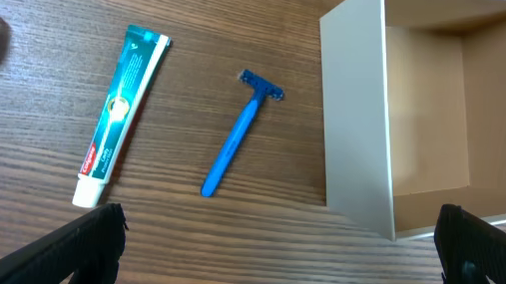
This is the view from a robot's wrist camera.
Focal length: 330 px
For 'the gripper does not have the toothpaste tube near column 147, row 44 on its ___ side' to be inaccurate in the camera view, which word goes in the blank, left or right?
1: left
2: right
1

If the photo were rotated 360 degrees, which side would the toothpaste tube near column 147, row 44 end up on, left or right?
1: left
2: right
1

